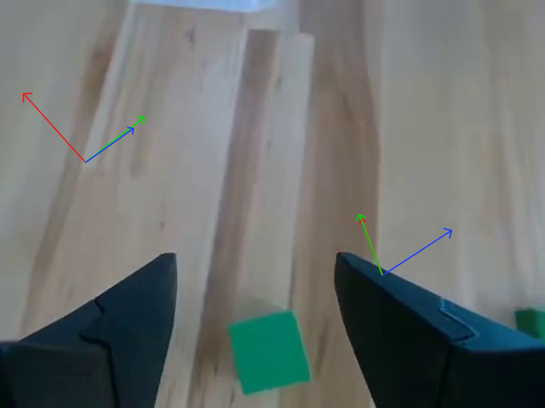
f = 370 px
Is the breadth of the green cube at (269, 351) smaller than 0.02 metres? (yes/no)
no
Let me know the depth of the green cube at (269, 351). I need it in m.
0.160 metres
